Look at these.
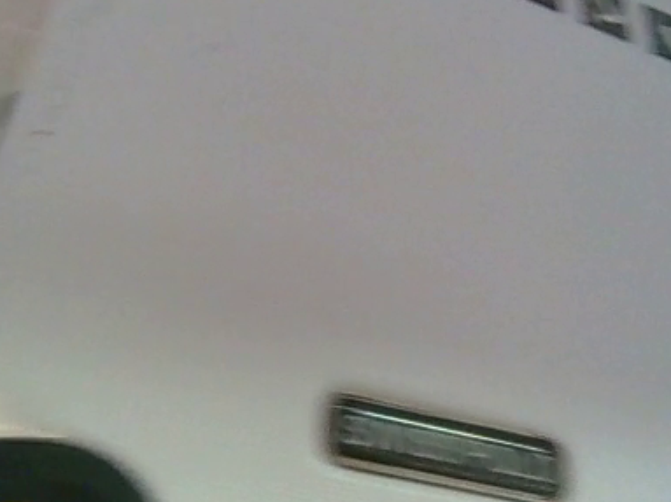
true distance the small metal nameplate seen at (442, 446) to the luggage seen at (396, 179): 6.7 cm
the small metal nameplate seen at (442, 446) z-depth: 14.2 cm
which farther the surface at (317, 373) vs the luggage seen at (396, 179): the luggage seen at (396, 179)
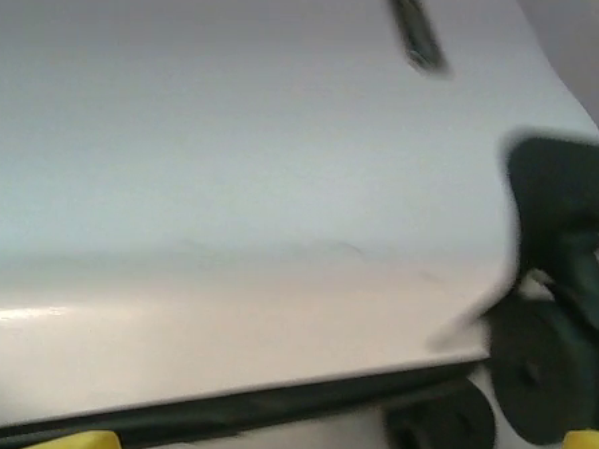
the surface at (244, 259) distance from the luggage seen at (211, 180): 2.2 cm
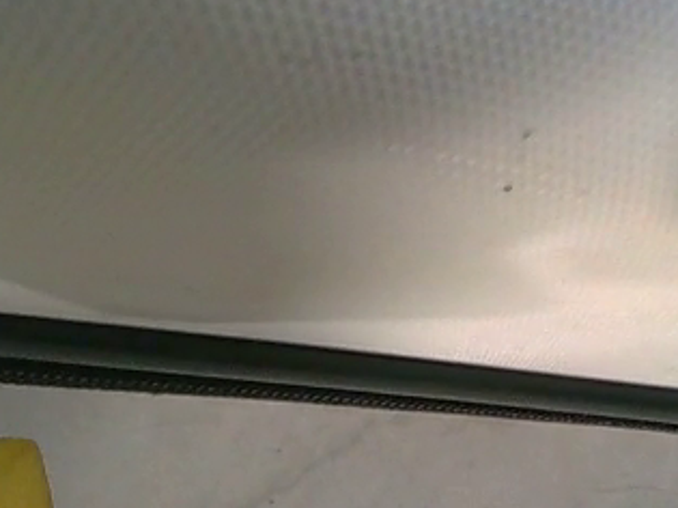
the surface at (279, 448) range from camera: 26.2 cm
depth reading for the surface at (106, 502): 24.3 cm
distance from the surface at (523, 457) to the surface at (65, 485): 14.5 cm
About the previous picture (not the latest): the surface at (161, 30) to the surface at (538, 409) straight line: 18.1 cm
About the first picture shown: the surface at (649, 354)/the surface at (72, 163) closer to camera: the surface at (72, 163)
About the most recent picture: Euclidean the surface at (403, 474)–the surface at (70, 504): 9.9 cm
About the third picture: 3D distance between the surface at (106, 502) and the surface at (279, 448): 5.1 cm
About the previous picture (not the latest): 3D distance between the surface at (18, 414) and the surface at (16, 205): 7.1 cm
